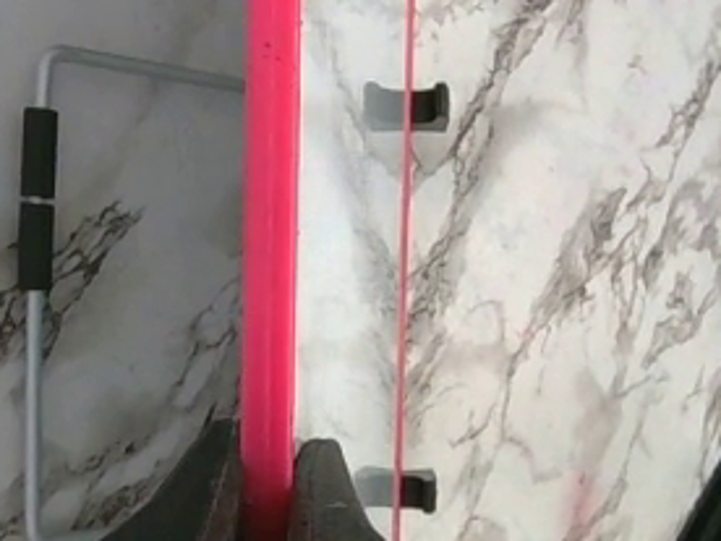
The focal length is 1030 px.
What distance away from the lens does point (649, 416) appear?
1.919 feet

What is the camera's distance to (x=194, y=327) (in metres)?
0.35

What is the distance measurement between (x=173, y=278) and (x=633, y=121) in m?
0.31

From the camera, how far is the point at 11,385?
0.30 m

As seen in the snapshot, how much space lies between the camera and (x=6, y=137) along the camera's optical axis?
11.82 inches

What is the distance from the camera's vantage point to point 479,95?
1.520 ft

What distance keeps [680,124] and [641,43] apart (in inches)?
2.40

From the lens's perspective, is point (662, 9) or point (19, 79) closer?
point (19, 79)

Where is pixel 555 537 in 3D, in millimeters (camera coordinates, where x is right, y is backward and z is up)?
(99, -520, -136)

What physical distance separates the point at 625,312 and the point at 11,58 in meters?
0.37

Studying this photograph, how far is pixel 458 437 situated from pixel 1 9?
0.876ft

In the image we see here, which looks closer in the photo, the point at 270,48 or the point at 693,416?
the point at 270,48

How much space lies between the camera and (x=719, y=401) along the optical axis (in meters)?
0.65

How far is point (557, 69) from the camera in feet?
1.66

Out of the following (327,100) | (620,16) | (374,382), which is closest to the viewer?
(327,100)

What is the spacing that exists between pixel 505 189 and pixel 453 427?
113 mm

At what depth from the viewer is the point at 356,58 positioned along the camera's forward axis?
402mm

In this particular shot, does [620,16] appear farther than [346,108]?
Yes

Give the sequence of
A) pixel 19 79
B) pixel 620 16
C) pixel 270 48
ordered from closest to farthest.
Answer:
pixel 270 48, pixel 19 79, pixel 620 16

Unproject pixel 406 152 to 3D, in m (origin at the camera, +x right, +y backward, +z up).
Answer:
(0.018, -0.429, 0.048)

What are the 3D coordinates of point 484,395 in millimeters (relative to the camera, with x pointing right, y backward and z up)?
(57, -473, -58)

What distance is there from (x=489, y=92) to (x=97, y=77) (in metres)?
0.20

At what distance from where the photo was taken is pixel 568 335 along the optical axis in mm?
521
